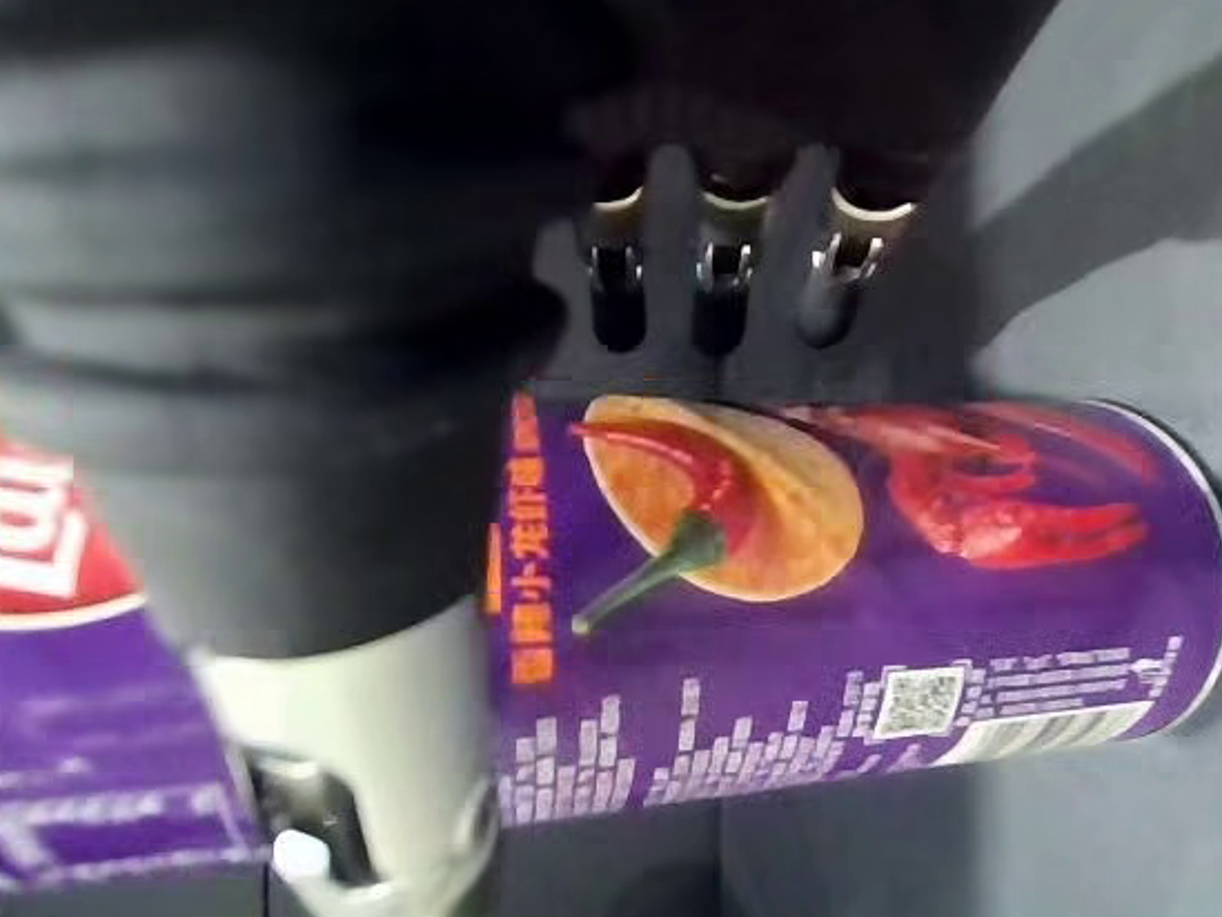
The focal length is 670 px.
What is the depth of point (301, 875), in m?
0.07
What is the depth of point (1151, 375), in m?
0.13
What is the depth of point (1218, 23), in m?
0.11
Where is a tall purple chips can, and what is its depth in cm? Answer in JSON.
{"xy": [744, 602], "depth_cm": 9.0}
